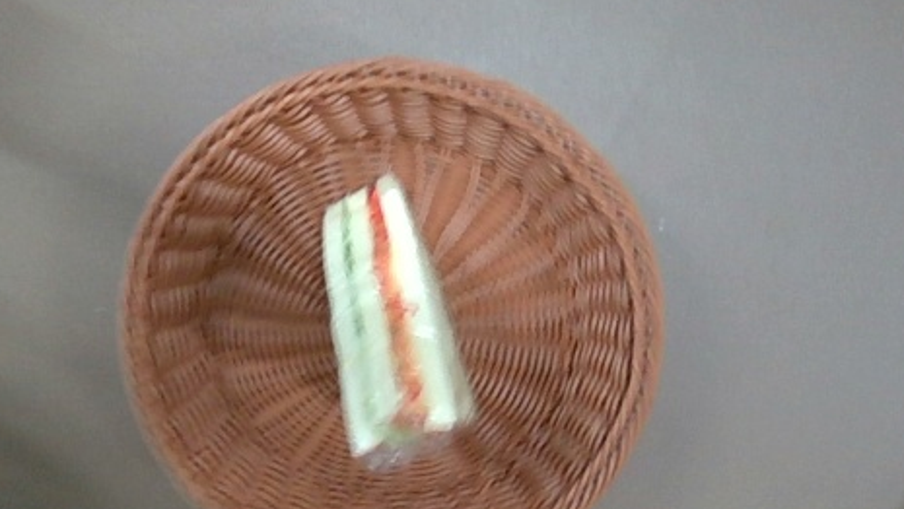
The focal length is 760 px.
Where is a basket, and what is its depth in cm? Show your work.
Pixel: (531, 224)
Edges: (123, 322), (660, 322)
Apparent span = 660 - 123 = 537 px
Physical span: about 29.0 cm
Distance = focal length * physical span / apparent span = 760 * 29.0 / 537 = 41.0 cm
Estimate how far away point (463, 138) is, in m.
0.41
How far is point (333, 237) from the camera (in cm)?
40.0
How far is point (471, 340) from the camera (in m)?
0.45
